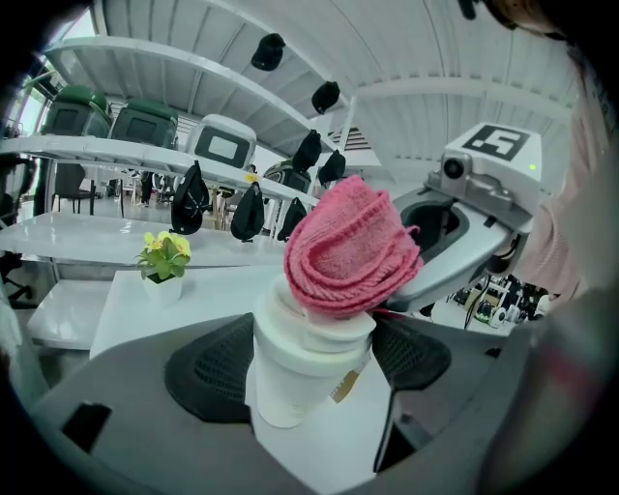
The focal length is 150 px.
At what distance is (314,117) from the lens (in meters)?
1.14

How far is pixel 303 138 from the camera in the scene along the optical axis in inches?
35.03

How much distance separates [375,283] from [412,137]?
3.34m

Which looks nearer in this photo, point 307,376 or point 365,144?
point 307,376

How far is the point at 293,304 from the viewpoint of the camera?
0.06 meters

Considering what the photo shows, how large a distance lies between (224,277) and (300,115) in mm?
880

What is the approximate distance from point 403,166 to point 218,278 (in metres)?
4.23

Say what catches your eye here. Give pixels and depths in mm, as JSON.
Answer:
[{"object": "cloth", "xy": [348, 248], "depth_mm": 61}, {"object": "drink container", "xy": [290, 378], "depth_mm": 69}]

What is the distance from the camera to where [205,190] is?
18.28 inches

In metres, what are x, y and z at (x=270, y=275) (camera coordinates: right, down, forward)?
(-0.164, 0.117, 0.551)

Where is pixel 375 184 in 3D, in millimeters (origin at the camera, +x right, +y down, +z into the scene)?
(1963, -1900, 4140)

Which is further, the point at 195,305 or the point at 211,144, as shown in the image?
the point at 211,144

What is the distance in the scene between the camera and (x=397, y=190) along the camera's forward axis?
379.5 cm

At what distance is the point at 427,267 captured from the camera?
2.74 inches

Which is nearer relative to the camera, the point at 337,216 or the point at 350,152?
the point at 337,216

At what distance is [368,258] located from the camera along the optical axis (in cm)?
6.0

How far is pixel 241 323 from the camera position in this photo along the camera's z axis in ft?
0.22

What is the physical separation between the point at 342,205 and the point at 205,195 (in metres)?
0.60
